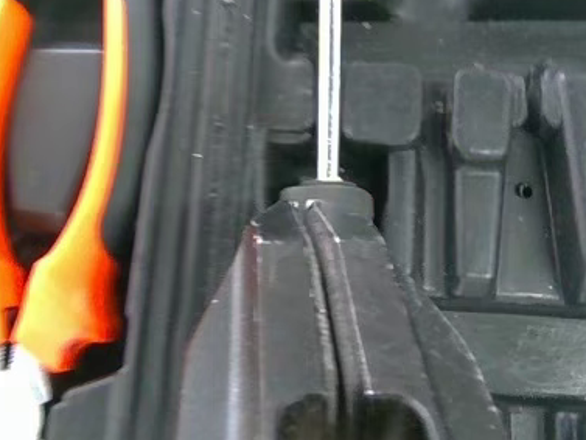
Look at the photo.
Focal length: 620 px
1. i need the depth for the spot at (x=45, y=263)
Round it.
5in
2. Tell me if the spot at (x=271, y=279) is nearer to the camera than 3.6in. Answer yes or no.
yes
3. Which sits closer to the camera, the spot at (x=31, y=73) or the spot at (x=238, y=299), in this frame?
the spot at (x=238, y=299)
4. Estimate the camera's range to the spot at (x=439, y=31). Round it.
6in
